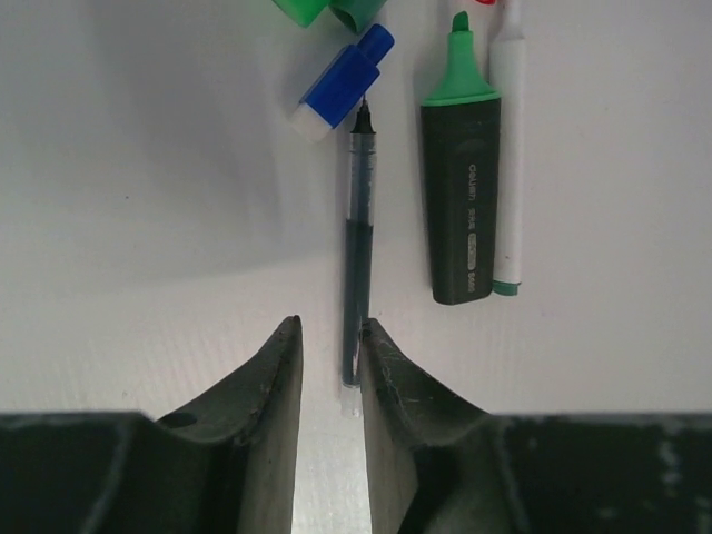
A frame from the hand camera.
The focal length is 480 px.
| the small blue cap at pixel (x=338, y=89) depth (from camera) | 0.15 metres |
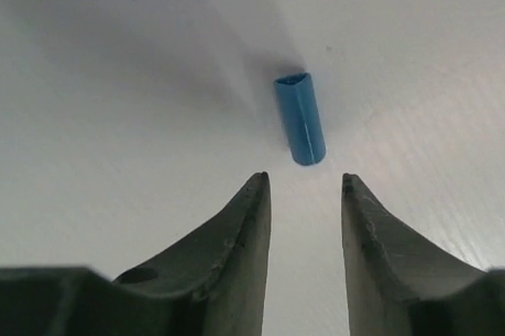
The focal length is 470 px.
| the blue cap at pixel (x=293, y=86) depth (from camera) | 0.16 metres |
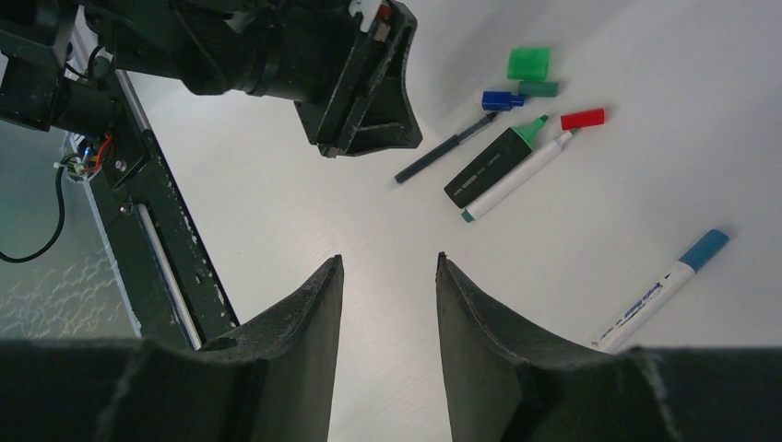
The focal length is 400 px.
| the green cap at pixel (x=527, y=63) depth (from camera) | 0.32 metres |
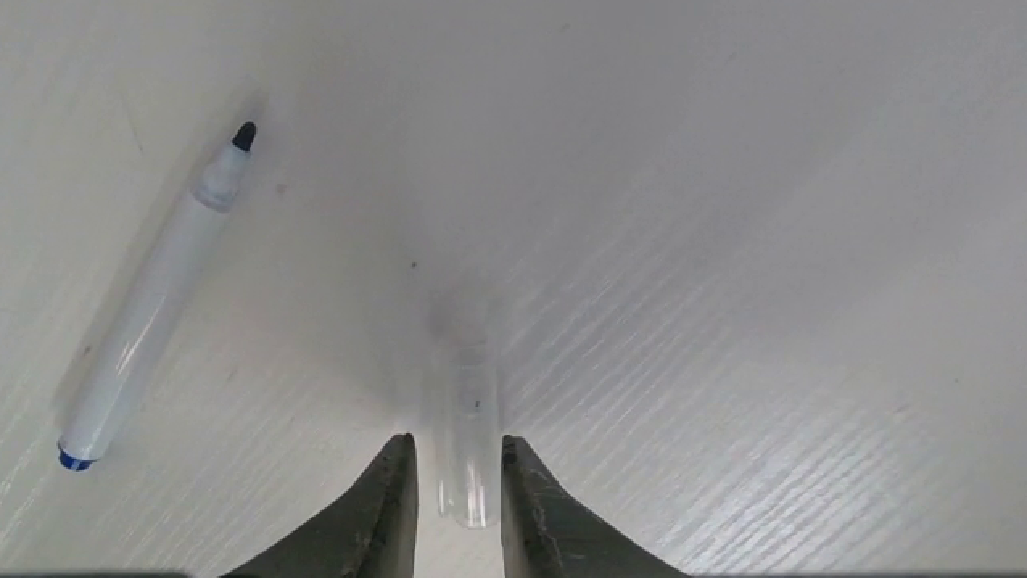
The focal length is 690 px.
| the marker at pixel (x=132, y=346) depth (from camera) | 0.15 metres |
